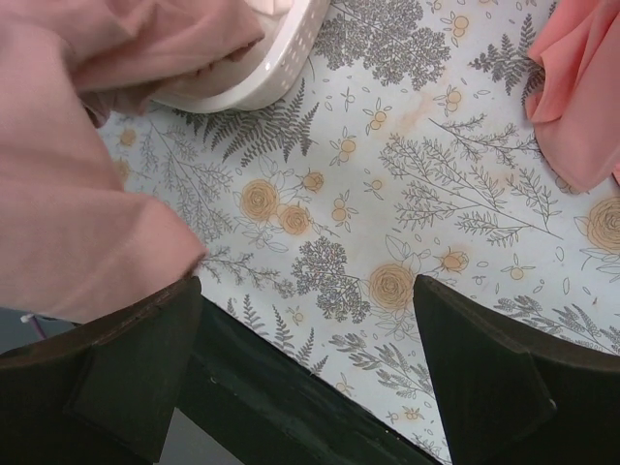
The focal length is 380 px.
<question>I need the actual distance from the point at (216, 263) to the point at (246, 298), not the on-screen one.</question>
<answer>about 47 millimetres</answer>
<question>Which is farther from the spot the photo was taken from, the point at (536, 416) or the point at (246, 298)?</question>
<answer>the point at (246, 298)</answer>
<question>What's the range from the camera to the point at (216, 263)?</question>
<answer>about 382 millimetres</answer>
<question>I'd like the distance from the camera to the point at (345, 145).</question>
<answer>about 337 millimetres</answer>
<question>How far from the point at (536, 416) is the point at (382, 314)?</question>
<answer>about 265 millimetres</answer>
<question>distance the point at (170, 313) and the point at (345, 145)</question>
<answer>about 255 millimetres</answer>
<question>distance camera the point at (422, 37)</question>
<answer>about 315 millimetres</answer>
